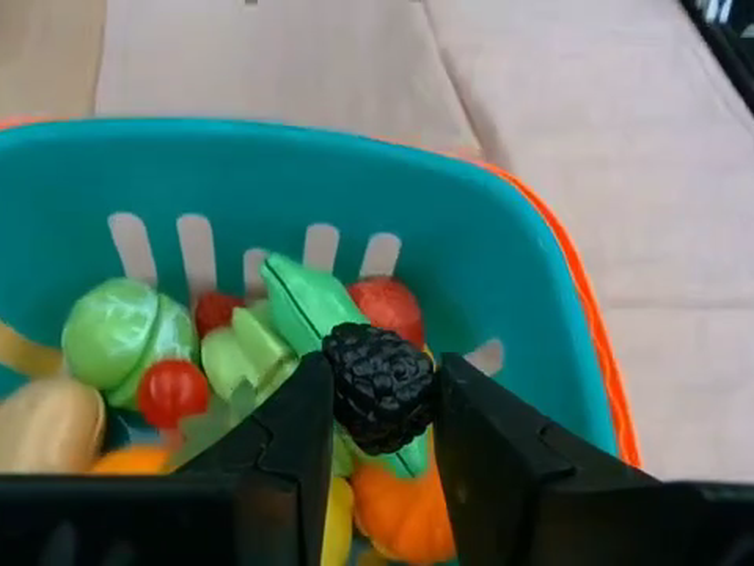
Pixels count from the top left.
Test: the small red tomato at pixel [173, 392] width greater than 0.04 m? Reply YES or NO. NO
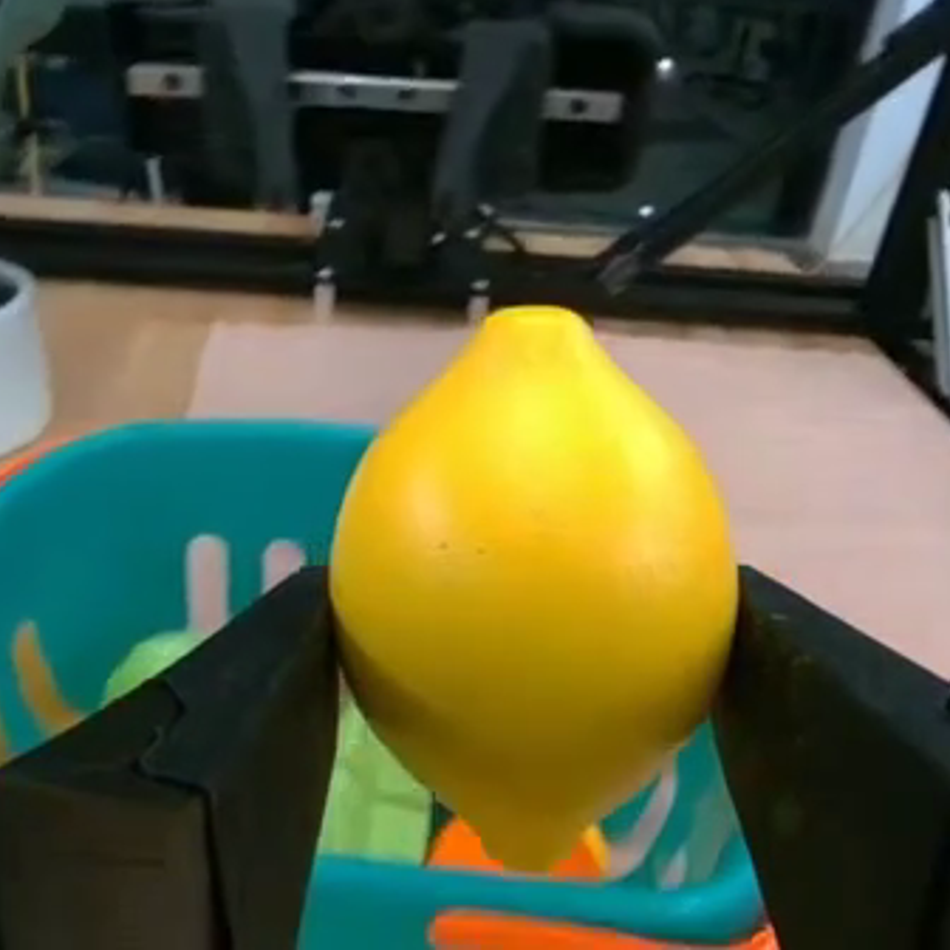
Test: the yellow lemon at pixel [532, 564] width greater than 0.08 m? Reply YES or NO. NO
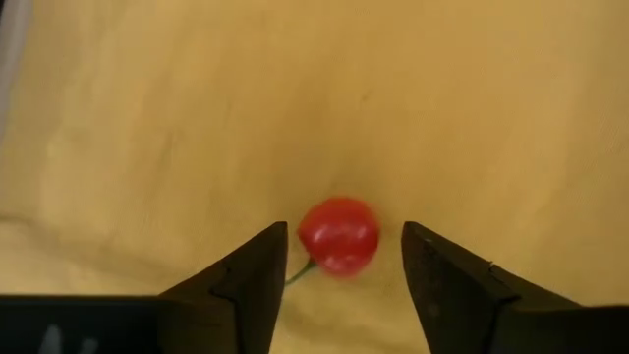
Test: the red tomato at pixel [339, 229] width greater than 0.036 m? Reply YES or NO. NO
